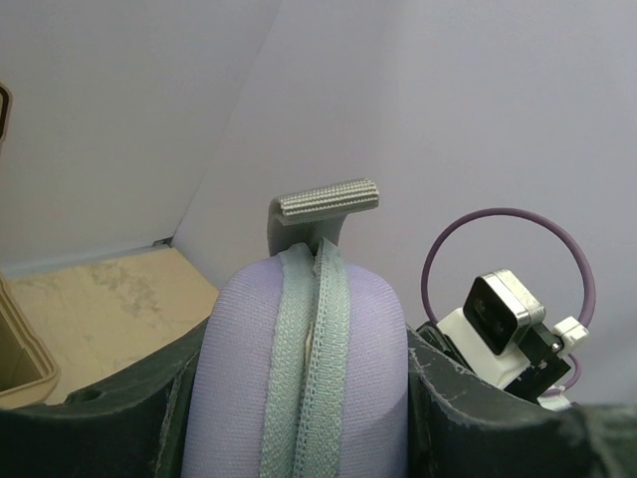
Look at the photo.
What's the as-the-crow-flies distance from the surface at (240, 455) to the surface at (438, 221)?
around 31.0 in
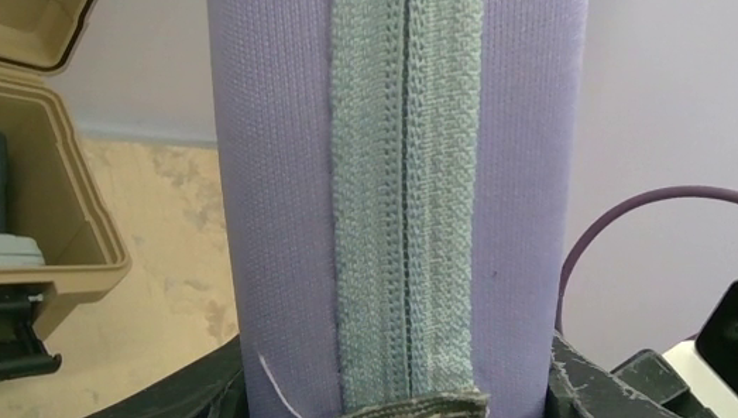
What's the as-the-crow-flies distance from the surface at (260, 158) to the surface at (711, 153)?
around 34.0 in
